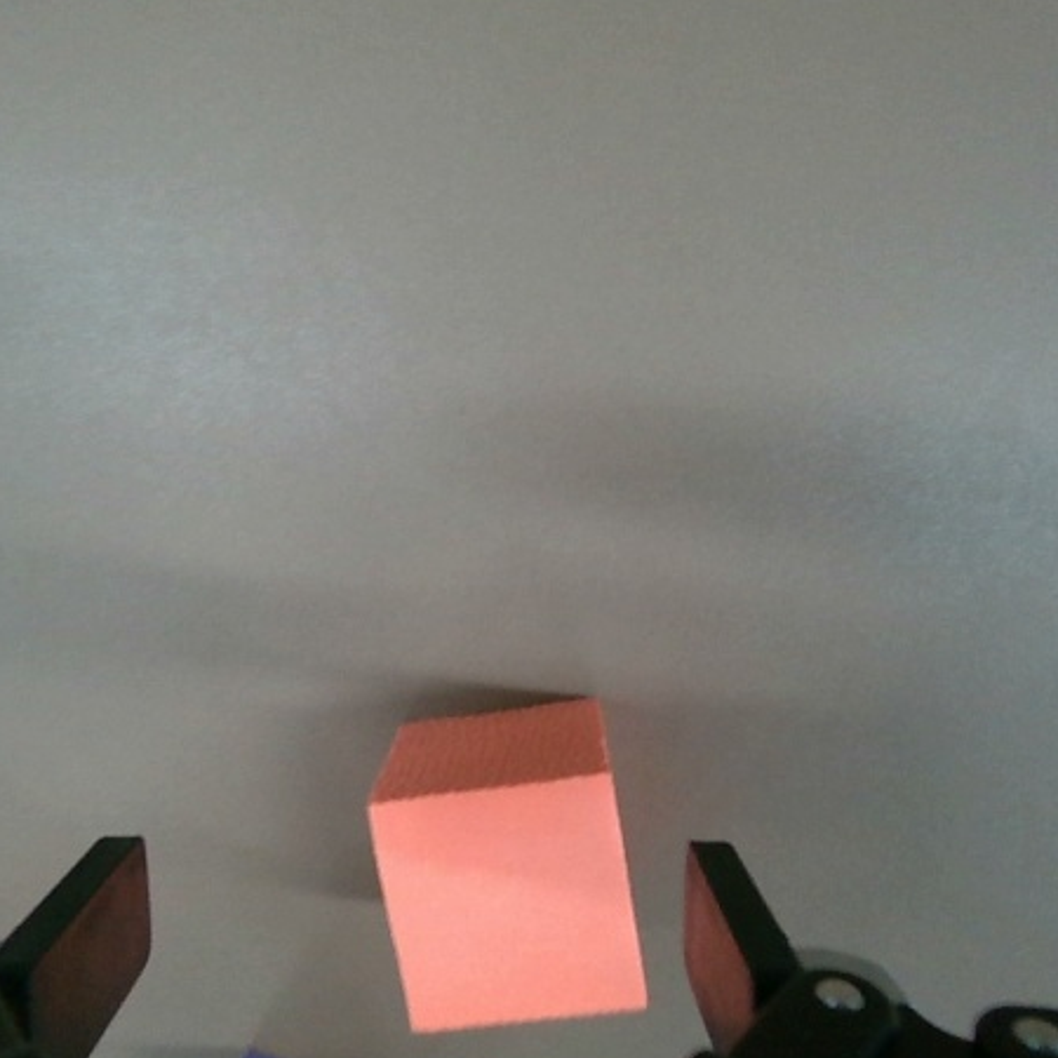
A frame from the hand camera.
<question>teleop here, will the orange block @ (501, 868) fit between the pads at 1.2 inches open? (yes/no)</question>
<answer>No.</answer>
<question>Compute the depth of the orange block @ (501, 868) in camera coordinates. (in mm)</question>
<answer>The depth is 219 millimeters.</answer>
